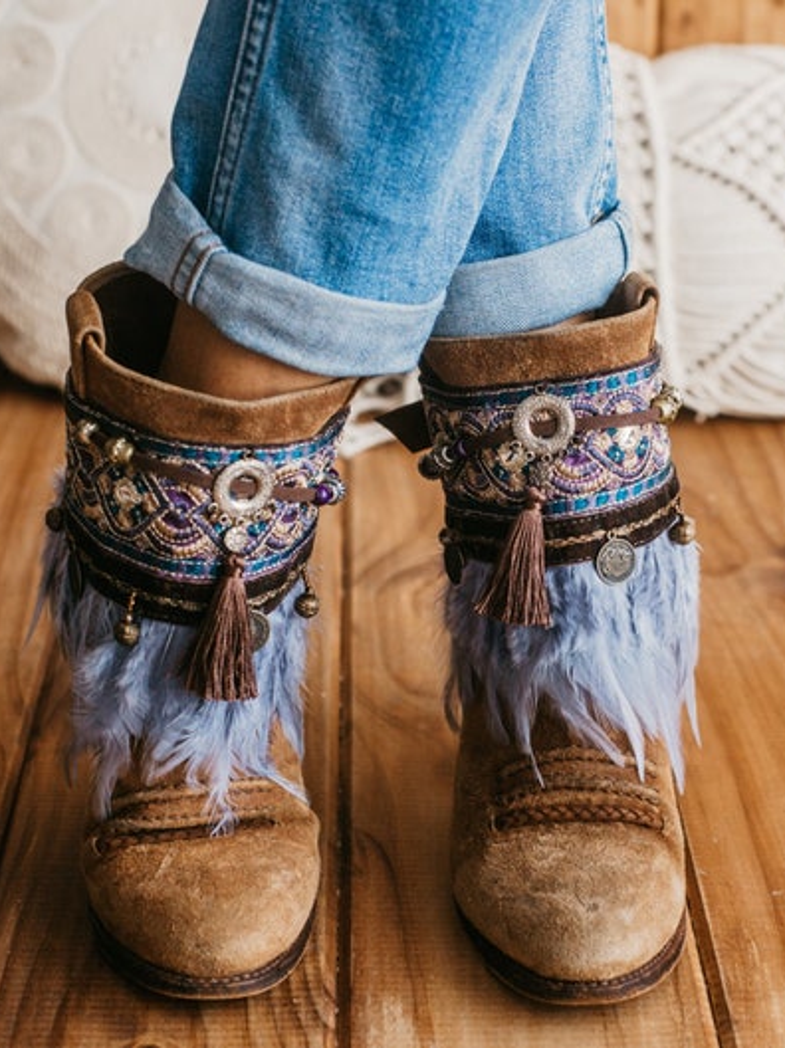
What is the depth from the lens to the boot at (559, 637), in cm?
78.0
